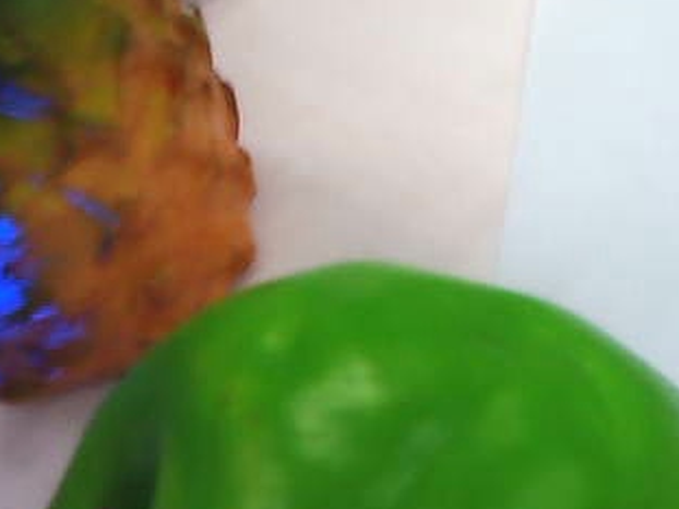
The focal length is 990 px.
**Question:** Not the pixel distance, the real one: how far is the spot at pixel (x=666, y=459) from the spot at pixel (x=243, y=416) in millimeters? No need to be exact. Format: JSON
**Answer:** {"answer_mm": 44}

**Question:** What's the depth to the spot at pixel (x=243, y=416) in millimeters? No need to be exact. Format: JSON
**Answer:** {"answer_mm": 97}

**Question:** What's the depth to the spot at pixel (x=169, y=147) in millimeters? No need to be exact. Format: JSON
**Answer:** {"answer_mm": 213}

**Question:** Is the spot at pixel (x=666, y=459) set back farther from the camera than the spot at pixel (x=468, y=271)? Format: JSON
**Answer:** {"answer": false}

**Question:** I need to know if the spot at pixel (x=485, y=328) is closer than 50 millimeters to the camera. Format: JSON
**Answer:** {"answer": false}

**Question:** distance from camera to the spot at pixel (x=575, y=383) in millimeters? No need to be exact. Format: JSON
**Answer:** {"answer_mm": 105}

**Question:** Report the point-to-point distance between the spot at pixel (x=485, y=328) and the spot at pixel (x=653, y=306). Give it in millimeters. No need to be exact. Format: JSON
**Answer:** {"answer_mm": 153}

**Question:** Give me the depth of the spot at pixel (x=653, y=306). Give it in millimeters. No need to be exact. Format: JSON
**Answer:** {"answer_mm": 247}

